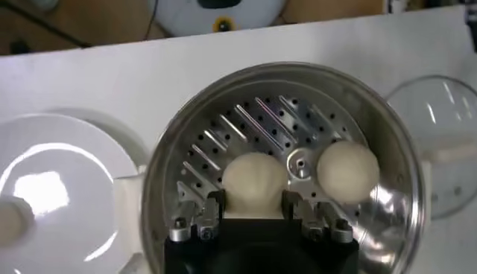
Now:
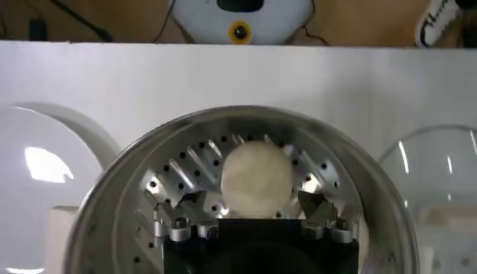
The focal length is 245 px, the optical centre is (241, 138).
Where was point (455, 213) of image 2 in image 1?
[444, 147]
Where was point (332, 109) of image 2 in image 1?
hidden
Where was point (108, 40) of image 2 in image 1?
hidden
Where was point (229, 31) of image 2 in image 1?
[214, 27]
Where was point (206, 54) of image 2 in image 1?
[208, 42]
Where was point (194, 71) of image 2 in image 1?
[199, 59]
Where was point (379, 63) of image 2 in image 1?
[360, 30]
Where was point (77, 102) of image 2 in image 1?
[95, 102]
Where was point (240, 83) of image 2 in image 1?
[242, 64]
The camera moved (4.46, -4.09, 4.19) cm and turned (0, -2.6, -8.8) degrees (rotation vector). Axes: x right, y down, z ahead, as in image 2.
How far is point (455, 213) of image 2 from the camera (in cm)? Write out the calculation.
In image 1: (444, 147)
Lens distortion: small
Without the rotation = (444, 147) rotated by (0, 2.6, 8.8) degrees = (459, 180)
Parallax in y = 180 - 213 = -33 px
Pixels from centre = 180 - 138 = 42 px
Depth = (focal length * move down - pixels from centre * move ahead) / parallax = (245 * (-4.09) - 42 * 4.19) / (-33) = (-1002.05 - 175.98) / (-33) = -1178.03 / (-33) = 35.7 cm
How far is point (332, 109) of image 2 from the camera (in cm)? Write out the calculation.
In image 1: hidden, so can't triangulate
Estimated depth: about 41.4 cm
